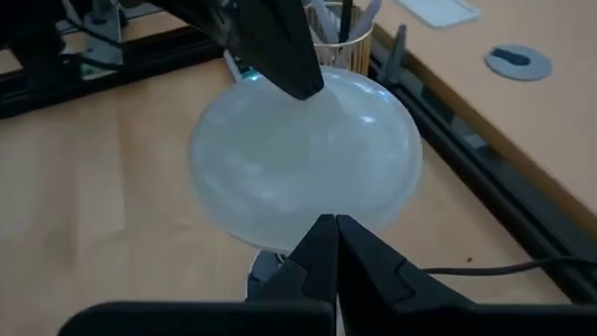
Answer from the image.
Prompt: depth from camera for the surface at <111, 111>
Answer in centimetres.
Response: Roughly 42cm

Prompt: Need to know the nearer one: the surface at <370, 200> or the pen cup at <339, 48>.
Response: The surface at <370, 200>

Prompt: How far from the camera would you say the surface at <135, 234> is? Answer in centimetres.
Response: Roughly 31cm

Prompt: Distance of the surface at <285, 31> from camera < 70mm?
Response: No

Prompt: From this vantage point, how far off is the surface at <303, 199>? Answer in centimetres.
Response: Roughly 14cm

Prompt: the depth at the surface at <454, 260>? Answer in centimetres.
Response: Roughly 27cm

